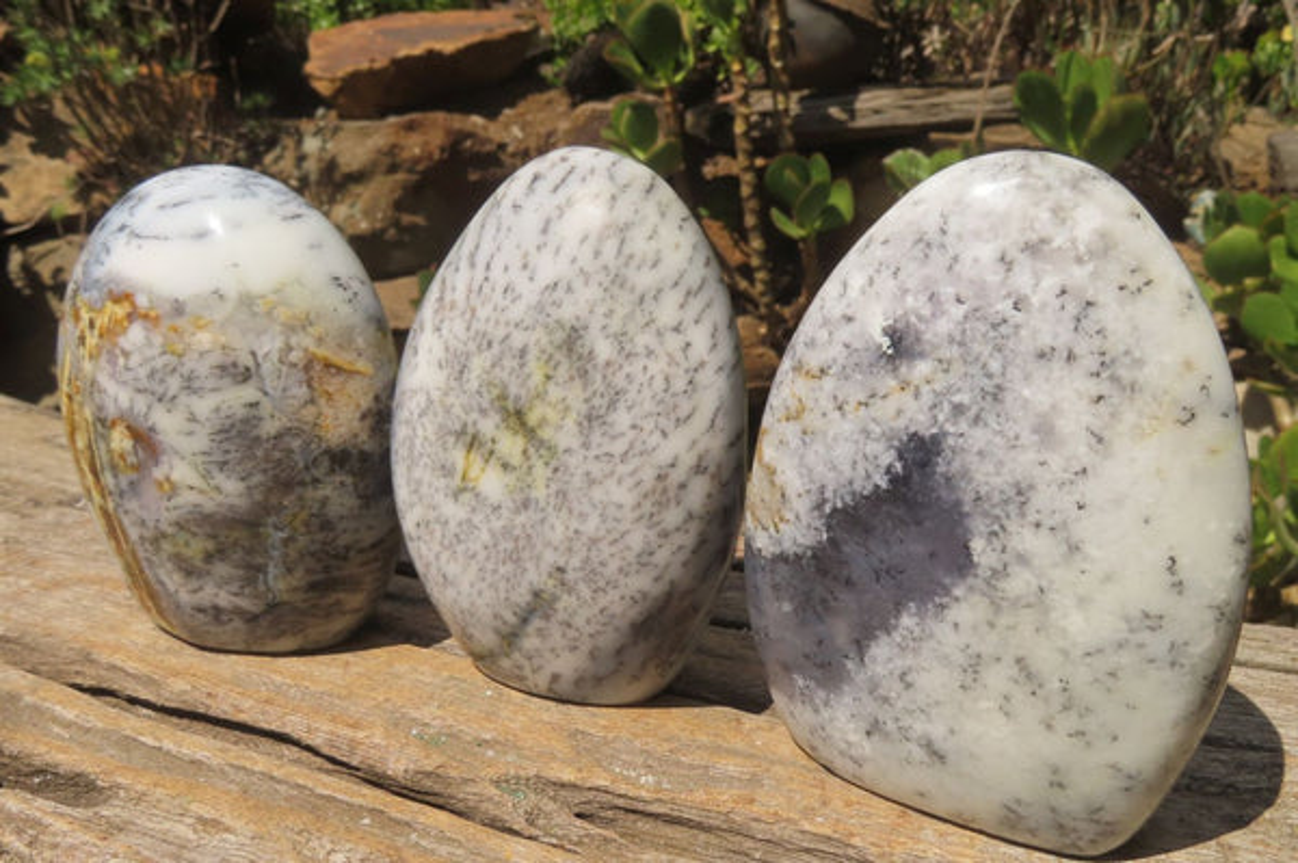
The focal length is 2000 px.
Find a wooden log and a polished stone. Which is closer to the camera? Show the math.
Wooden log: pixel (859, 115), depth ≈ 84.3 cm
Polished stone: pixel (572, 433), depth ≈ 49.8 cm
Depths: 49.8 < 84.3
Closer to the camera: polished stone
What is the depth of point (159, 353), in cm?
52.1
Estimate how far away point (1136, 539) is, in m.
0.452
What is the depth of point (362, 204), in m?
0.936
